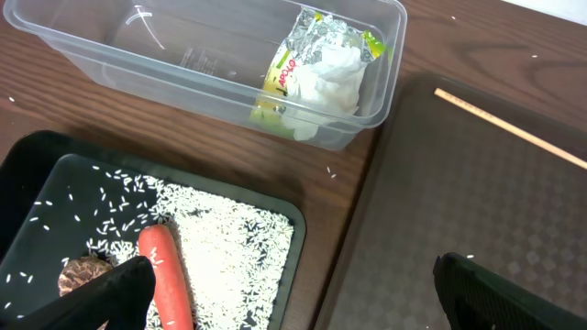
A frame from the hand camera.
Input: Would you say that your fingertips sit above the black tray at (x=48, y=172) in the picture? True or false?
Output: false
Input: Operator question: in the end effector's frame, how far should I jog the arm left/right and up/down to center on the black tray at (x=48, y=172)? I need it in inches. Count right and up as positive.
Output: [-9.6, -2.4]
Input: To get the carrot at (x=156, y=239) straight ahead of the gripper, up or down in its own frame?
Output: down
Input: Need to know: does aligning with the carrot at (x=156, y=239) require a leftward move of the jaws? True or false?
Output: true
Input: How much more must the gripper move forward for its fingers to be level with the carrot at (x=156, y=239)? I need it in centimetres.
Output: 13.2
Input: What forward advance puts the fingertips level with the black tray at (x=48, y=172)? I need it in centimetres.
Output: 18.7
